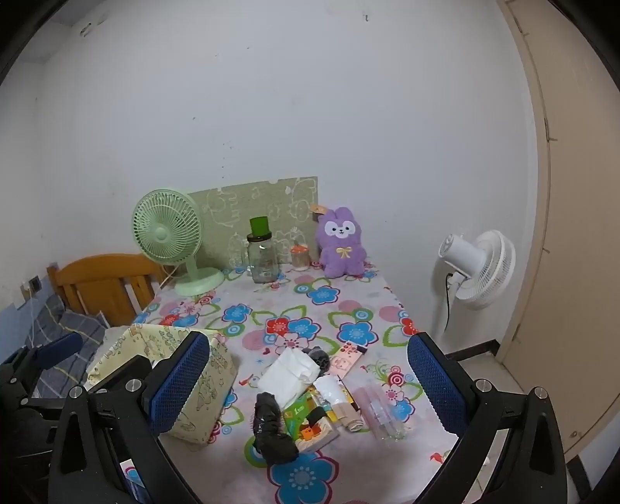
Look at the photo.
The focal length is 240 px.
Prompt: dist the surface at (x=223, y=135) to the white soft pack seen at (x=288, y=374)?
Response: Just about 0.703 metres.

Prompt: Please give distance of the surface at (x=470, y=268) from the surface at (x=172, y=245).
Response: Looks like 0.892 metres.

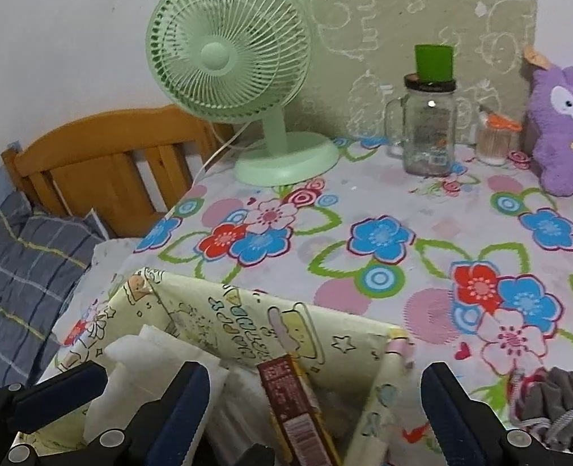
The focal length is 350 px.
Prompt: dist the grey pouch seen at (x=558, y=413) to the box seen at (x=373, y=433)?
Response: Just about 0.148 metres.

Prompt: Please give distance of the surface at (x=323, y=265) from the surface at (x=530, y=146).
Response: Looks like 0.427 metres.

